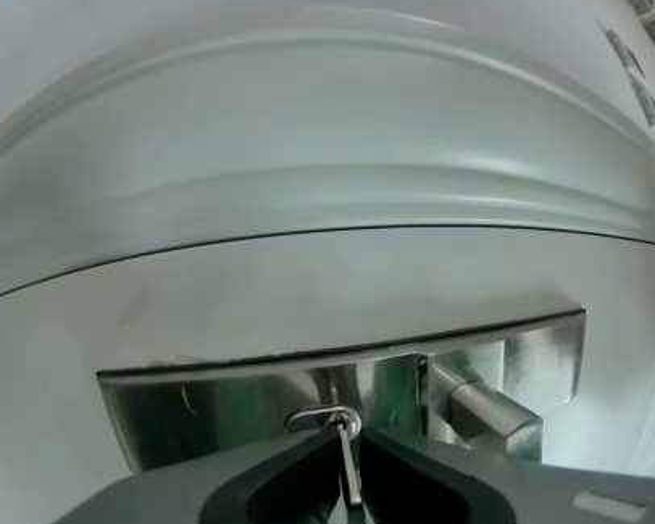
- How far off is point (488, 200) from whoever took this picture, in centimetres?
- Close to 16.1 centimetres.
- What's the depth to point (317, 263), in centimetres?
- Looks like 14.4 centimetres.
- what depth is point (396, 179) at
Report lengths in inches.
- Approximately 6.1 inches.
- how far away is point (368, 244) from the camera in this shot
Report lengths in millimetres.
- Somewhere near 148 millimetres.
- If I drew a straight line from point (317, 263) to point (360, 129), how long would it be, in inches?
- Around 3.5 inches.
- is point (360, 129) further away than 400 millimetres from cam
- No
